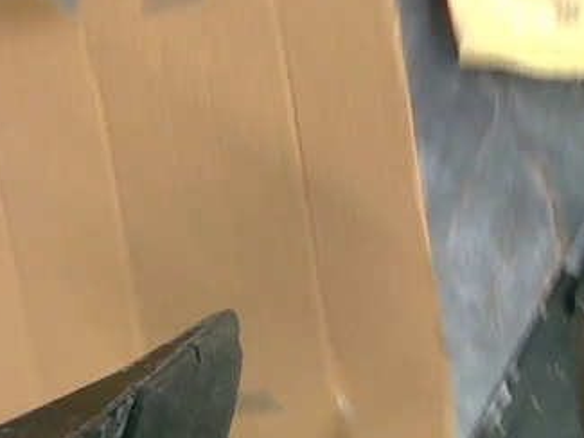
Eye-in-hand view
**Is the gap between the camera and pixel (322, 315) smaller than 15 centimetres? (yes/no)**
No

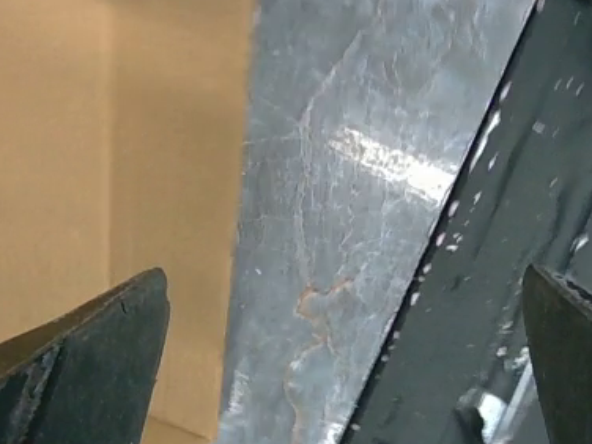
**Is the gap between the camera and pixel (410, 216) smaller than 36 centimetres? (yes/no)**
Yes

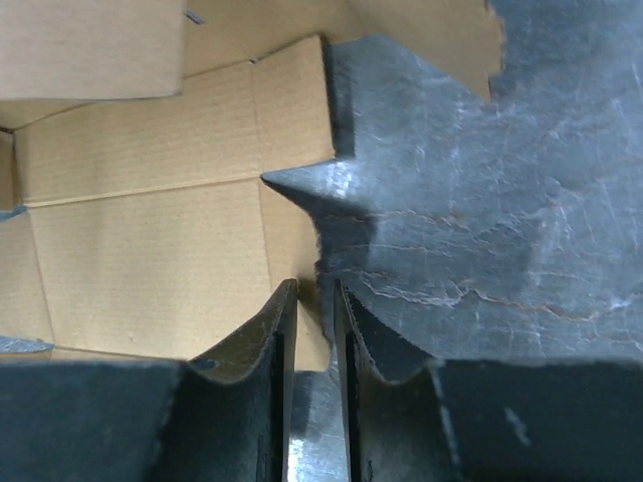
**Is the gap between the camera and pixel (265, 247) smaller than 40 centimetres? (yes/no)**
Yes

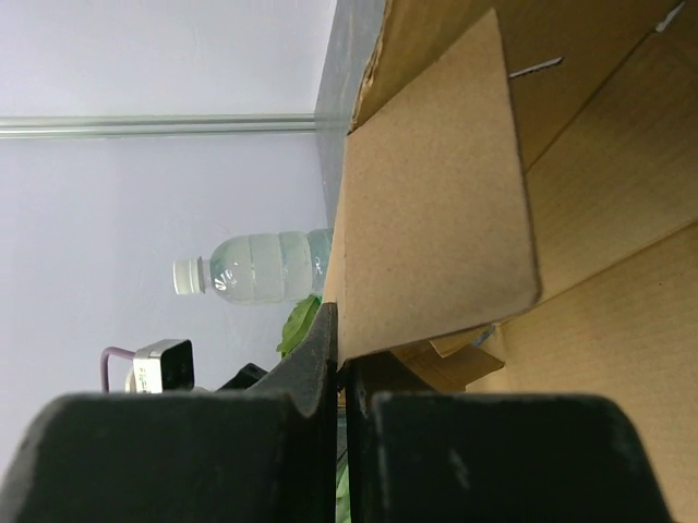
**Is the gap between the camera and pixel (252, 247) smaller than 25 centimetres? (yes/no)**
No

